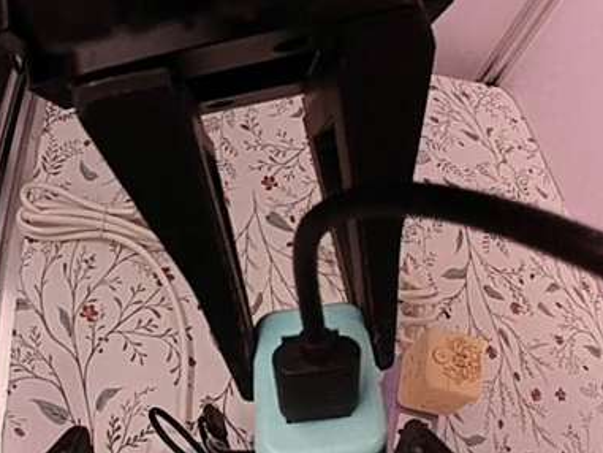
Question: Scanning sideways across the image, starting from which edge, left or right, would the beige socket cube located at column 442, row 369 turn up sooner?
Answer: right

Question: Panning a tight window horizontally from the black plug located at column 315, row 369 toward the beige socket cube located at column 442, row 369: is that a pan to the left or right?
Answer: right

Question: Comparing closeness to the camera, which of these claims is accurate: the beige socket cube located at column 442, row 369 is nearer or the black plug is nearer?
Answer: the black plug is nearer

